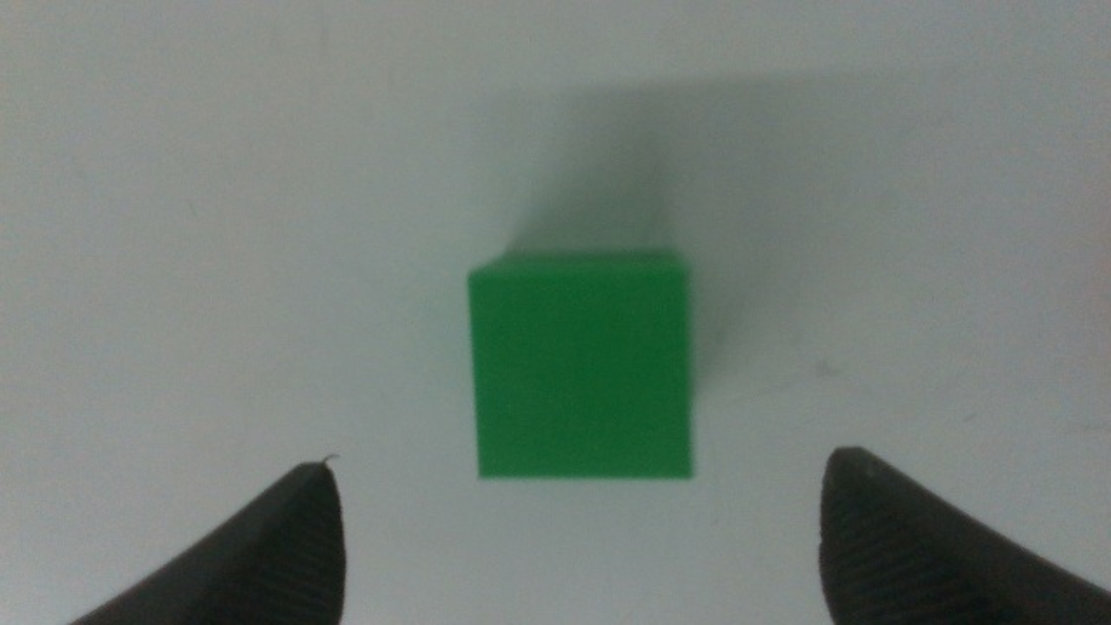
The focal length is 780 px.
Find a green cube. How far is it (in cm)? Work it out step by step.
Location: (580, 341)
Edge pixels: (474, 368), (687, 364)
Apparent size = √((687 − 474)² + (368 − 364)²) = 213 px
True size ≈ 5.1 cm
Distance = focal length × true size ÷ apparent size = 780 × 5.1 ÷ 213 = 18.7 cm
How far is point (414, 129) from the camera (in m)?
0.220
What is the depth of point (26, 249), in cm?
23.4
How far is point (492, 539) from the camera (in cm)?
23.7
